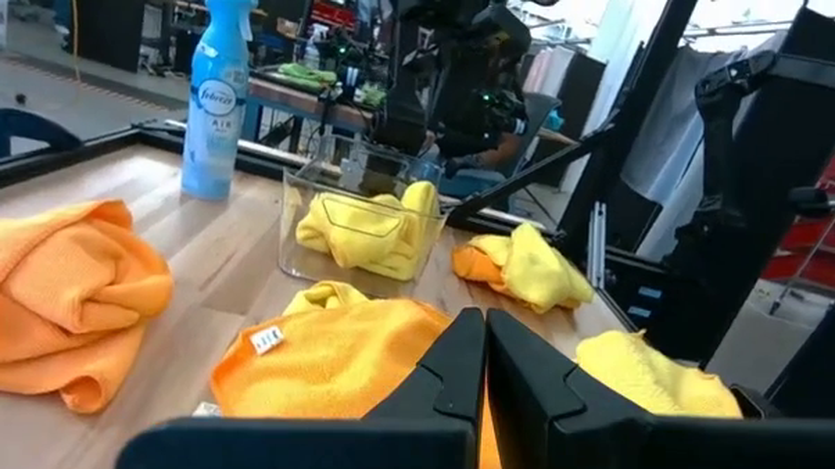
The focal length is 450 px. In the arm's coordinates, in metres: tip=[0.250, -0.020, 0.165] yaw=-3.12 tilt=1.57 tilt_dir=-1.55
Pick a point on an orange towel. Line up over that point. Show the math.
Orange towel: at (85, 276)
Spot straight below the gripper: below the image
Error right in the image ≈ -0.222 m
Error up in the image ≈ 0.172 m
Image right, in the arm's axes = (cos(yaw), sin(yaw)) = (cos(-3.12), sin(-3.12)) = (-1.000, -0.022)
Image up, in the arm's axes = (-sin(yaw), cos(yaw)) = (0.022, -1.000)
Move = error right × image right + error up × image up = -0.222 × (-1.000, -0.022) + 0.172 × (0.022, -1.000) = (0.226, -0.167) m
Goal = tip + move = (0.250, -0.020) + (0.226, -0.167) = (0.476, -0.187) m
Length of the move = √(0.226² + (-0.167)²) = 0.281 m
Already lined up (within 0.02 m)? 0.281 ≥ 0.02, so no
